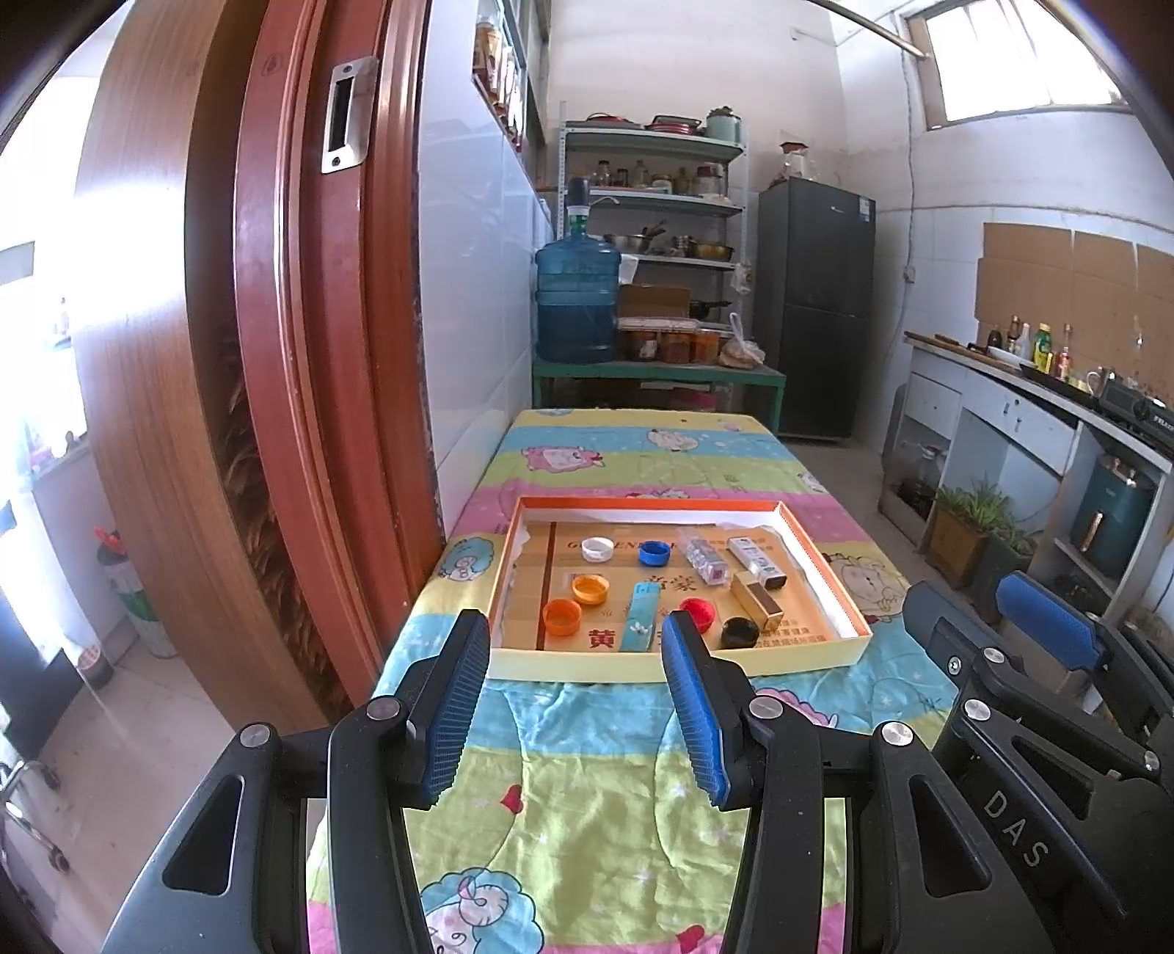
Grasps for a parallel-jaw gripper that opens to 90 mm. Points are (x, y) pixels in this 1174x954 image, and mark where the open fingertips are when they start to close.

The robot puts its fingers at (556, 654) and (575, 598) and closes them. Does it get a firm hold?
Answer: No

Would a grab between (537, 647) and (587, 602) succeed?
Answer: No

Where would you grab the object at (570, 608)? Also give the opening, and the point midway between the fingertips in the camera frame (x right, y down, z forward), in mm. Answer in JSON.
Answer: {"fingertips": [[521, 624], [603, 622]], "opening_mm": 66, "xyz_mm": [-13, 97, 357]}

